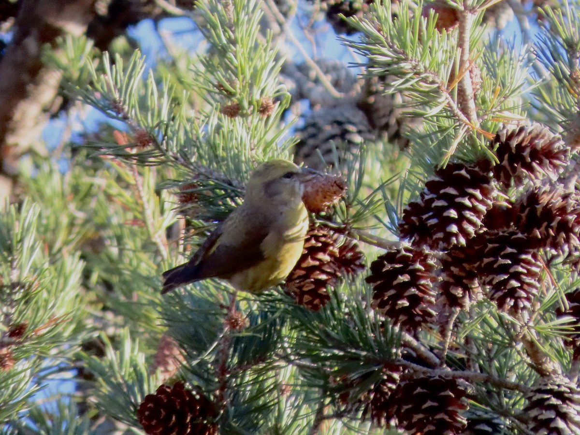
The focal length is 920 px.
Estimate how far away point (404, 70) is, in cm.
61.8
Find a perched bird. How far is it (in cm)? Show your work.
Location: (254, 234)
Edges: (163, 293), (310, 174)
Apparent size = √((310 − 163)² + (293 − 174)²) = 189 px
True size ≈ 16.7 cm
Distance = focal length × true size / apparent size = 920 × 16.7 / 189 = 81.3 cm
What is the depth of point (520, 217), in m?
0.63
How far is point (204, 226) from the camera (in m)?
0.81
